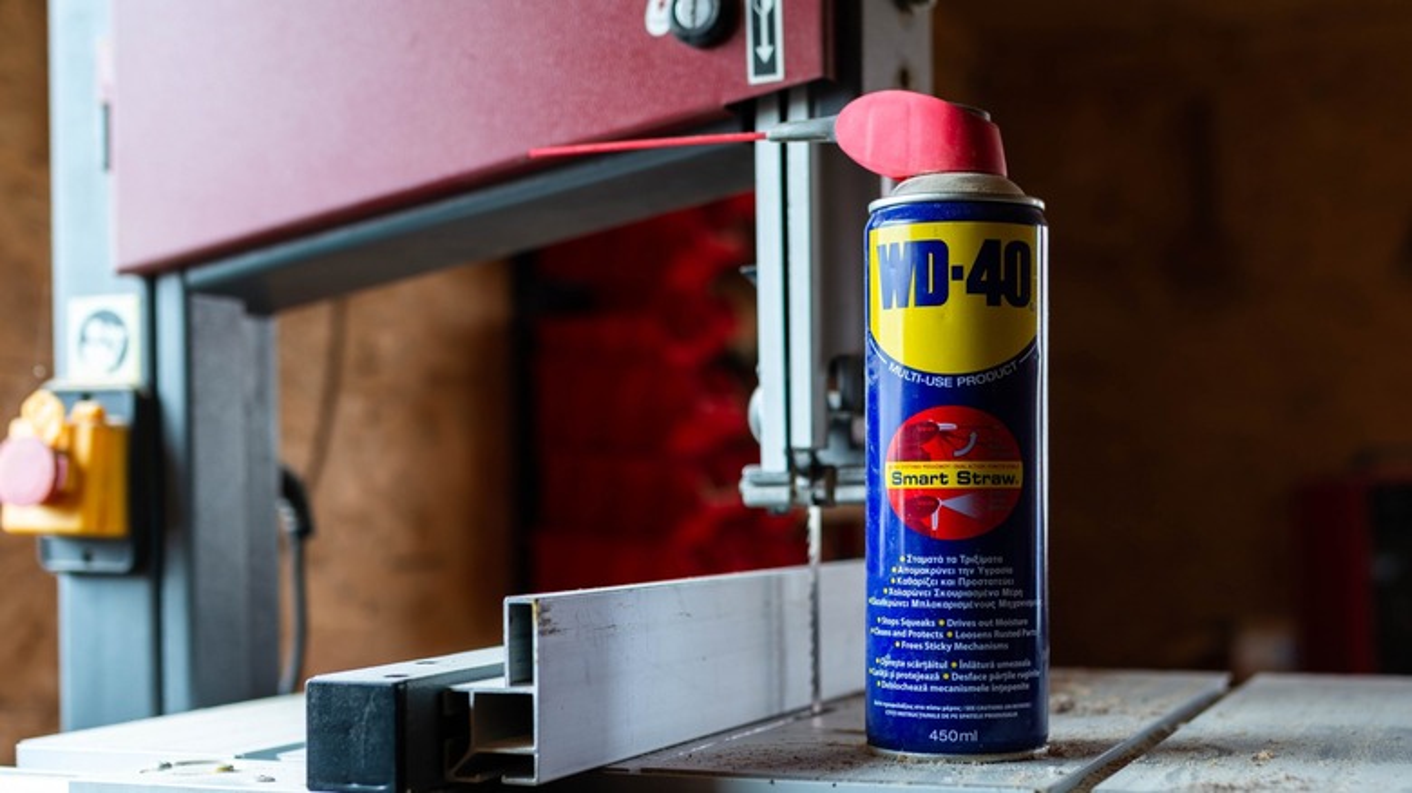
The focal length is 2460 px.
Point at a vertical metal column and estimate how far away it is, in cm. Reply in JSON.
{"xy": [218, 498], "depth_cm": 121.1}
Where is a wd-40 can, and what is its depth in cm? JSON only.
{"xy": [954, 468], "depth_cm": 91.6}
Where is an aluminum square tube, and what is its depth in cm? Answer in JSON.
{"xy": [658, 667], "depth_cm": 95.9}
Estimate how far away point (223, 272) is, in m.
1.19
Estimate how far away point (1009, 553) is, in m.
0.92
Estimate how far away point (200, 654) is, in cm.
118.7
